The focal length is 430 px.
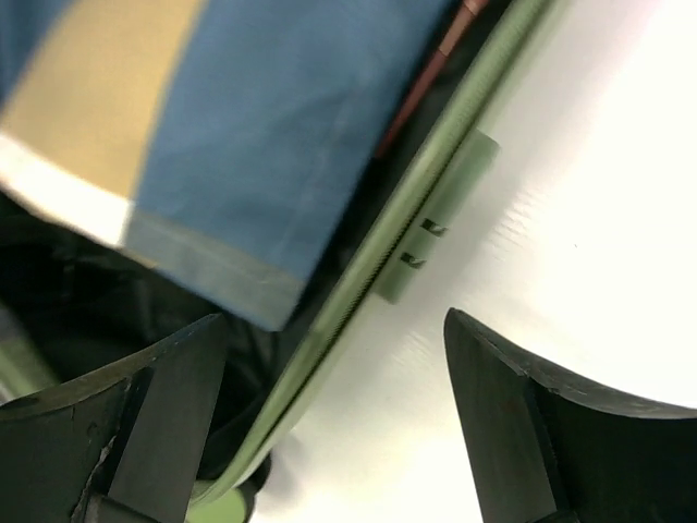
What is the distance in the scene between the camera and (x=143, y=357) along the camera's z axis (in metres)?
0.10

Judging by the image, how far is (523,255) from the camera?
0.26 meters

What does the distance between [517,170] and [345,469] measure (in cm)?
23.8

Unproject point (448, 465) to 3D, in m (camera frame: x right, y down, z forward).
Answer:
(0.065, 0.134, 0.284)

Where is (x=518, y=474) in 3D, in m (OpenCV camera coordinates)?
(0.033, 0.041, 0.084)

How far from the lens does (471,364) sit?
11.7cm

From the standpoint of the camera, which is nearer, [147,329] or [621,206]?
[621,206]

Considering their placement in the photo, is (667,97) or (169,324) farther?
(169,324)

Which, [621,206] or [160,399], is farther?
[621,206]

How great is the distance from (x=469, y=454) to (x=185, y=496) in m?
0.08

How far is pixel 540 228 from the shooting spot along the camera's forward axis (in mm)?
256

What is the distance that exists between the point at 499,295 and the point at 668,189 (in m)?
0.11

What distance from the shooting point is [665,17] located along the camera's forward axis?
0.22m

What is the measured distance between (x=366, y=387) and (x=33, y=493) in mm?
257

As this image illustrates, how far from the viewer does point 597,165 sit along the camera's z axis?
0.24m

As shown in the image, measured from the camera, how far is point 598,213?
0.801 feet

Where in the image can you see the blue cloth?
[294, 120]

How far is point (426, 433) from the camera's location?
28.9 cm
